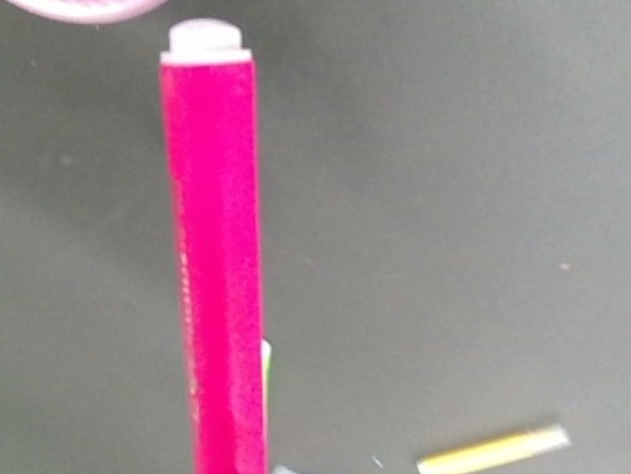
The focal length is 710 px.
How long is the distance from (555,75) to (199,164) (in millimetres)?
304

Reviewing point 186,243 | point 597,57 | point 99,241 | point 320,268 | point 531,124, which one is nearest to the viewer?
point 186,243

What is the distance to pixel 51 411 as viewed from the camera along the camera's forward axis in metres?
0.551

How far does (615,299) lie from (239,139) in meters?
0.448

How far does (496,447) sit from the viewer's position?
0.626m

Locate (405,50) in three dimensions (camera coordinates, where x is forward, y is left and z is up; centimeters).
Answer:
(35.7, -4.3, 9.0)

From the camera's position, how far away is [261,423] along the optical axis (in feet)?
0.440

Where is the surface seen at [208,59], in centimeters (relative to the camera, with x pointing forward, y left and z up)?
(10.8, 1.6, 2.6)

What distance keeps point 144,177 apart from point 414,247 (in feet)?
0.561

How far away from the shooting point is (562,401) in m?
0.585

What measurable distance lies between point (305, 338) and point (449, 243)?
0.418 ft

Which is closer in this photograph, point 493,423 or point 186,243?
point 186,243

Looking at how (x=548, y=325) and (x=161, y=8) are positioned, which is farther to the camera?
(x=548, y=325)

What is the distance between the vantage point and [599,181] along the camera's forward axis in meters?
0.423

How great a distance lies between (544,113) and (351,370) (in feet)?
0.801

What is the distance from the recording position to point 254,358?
4.99 inches

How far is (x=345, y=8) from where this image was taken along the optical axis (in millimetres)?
340

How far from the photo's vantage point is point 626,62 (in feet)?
1.214

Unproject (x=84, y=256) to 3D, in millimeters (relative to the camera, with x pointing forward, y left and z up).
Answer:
(435, 144, -12)

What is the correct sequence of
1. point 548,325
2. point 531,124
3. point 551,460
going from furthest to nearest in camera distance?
point 551,460, point 548,325, point 531,124

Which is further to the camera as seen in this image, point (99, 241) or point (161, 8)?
point (99, 241)

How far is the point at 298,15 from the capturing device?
0.340 meters
